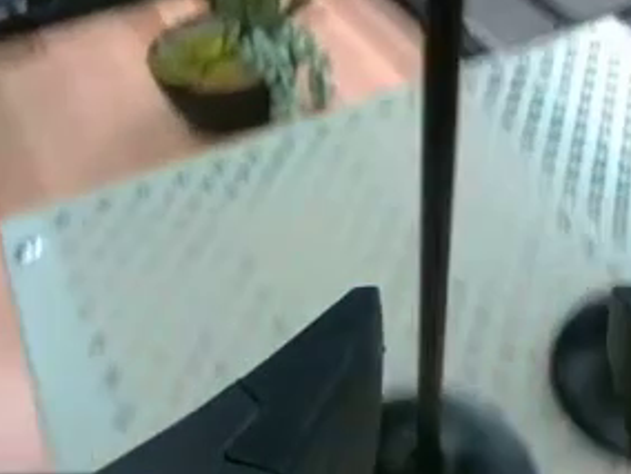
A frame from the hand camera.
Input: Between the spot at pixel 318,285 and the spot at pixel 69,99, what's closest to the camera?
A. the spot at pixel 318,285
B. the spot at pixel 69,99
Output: A. the spot at pixel 318,285
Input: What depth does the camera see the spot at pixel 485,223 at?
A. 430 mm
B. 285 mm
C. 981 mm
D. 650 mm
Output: B. 285 mm
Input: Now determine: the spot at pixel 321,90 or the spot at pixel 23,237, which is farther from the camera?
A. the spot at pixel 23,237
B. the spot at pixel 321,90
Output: B. the spot at pixel 321,90
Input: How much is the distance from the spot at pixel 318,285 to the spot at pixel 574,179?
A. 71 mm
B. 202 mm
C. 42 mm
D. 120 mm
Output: D. 120 mm
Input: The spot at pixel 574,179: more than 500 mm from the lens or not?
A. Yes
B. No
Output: B. No
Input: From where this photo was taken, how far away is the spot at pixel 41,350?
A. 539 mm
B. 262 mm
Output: B. 262 mm
